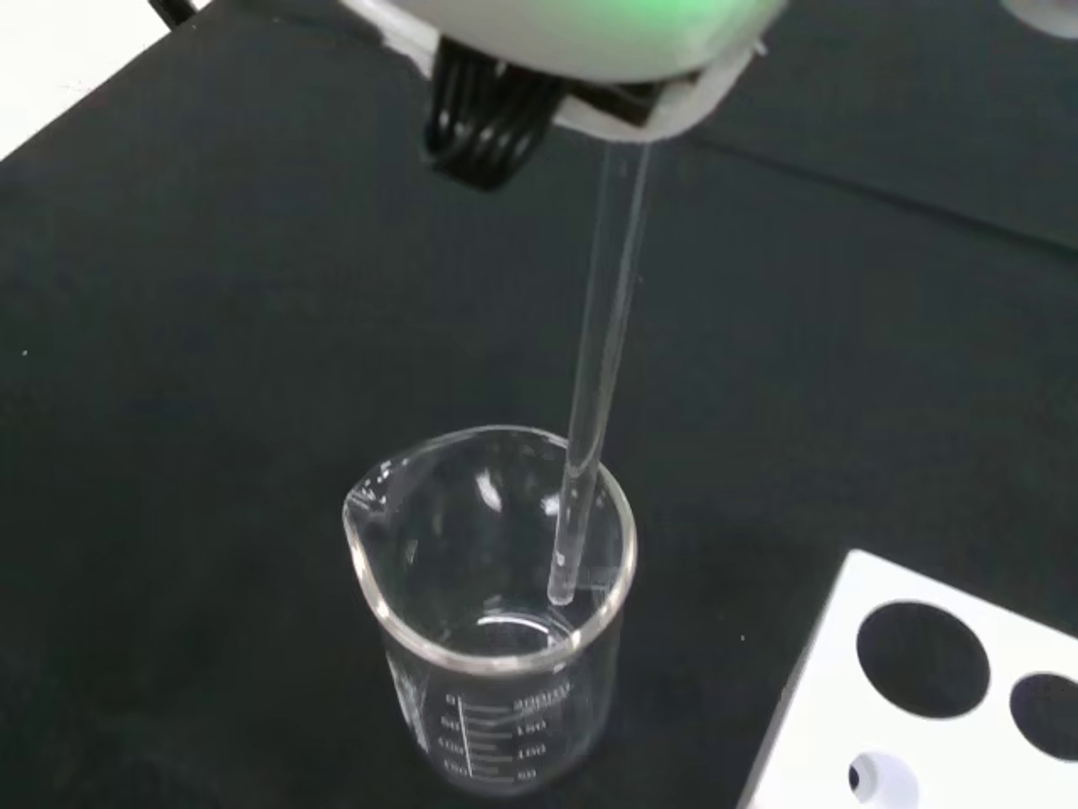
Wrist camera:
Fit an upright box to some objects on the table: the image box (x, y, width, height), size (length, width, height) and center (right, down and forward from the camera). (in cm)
clear glass beaker: [344, 426, 293, 370]; [6.6, 6.5, 9.7]; [-1.0, 6.3, 28.6] cm

